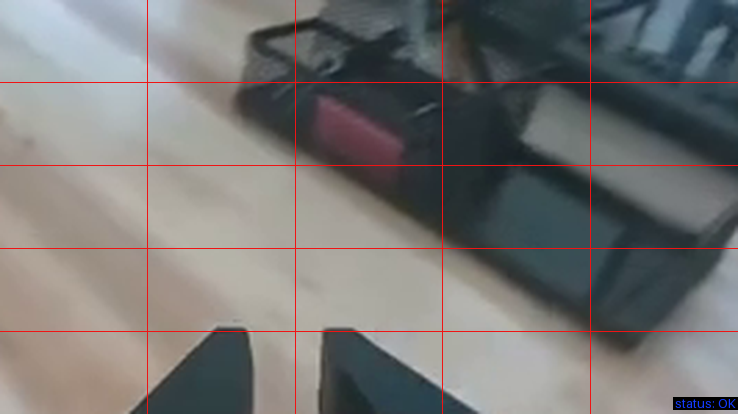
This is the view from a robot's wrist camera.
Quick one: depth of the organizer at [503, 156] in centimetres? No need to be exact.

Around 44 cm.

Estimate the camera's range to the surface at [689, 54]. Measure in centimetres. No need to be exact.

Around 317 cm.

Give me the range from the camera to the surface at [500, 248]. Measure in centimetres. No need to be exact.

Around 38 cm.

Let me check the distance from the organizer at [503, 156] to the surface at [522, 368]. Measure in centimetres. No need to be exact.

Around 14 cm.

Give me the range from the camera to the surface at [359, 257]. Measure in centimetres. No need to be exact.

Around 35 cm.

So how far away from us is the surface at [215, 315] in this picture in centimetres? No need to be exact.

Around 30 cm.

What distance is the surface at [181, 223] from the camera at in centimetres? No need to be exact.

Around 34 cm.

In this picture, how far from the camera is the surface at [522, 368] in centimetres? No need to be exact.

Around 33 cm.

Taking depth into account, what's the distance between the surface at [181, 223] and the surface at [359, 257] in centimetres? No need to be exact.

Around 7 cm.

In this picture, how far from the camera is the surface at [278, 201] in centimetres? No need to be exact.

Around 37 cm.

